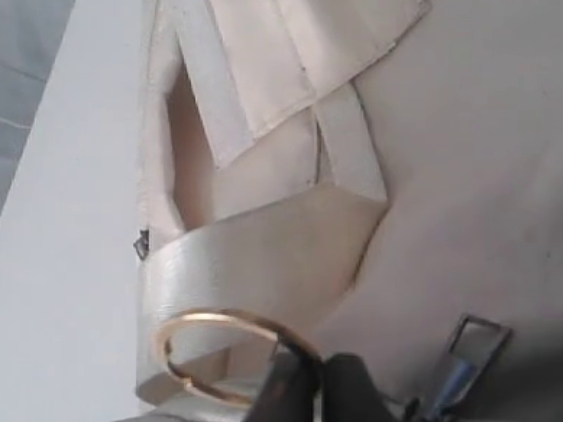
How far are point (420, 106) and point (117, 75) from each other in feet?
1.122

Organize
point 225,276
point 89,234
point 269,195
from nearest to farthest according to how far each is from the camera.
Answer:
point 225,276 → point 269,195 → point 89,234

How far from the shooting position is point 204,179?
333 millimetres

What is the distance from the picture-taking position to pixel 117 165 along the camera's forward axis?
0.527 meters

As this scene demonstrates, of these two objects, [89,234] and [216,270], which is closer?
[216,270]

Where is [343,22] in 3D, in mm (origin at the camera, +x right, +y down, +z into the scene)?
(26, -78, 293)

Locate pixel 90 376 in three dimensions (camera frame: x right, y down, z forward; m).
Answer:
(-0.130, 0.113, 0.494)

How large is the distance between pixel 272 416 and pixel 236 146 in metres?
0.235

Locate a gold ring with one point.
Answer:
(210, 320)

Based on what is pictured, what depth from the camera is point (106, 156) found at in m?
0.541

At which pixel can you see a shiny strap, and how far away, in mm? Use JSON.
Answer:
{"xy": [252, 278], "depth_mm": 231}

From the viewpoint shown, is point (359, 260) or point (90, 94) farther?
point (90, 94)

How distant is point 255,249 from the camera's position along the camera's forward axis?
0.232 m

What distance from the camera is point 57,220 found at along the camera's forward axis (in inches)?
22.46

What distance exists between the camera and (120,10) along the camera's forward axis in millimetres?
578

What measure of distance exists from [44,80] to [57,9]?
6.7 centimetres

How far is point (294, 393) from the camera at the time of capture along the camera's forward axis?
0.099m

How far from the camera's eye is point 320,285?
0.242 m

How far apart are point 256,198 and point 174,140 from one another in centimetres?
5.3
